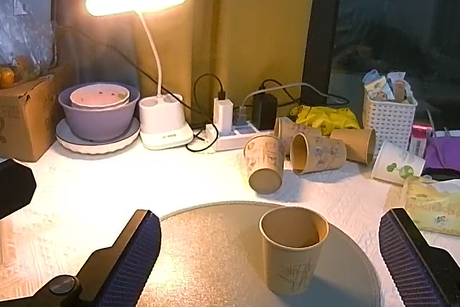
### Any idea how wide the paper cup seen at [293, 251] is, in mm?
59 mm.

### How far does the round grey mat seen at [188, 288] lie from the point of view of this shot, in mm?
359 mm.

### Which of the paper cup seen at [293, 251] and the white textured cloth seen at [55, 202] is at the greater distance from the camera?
The white textured cloth.

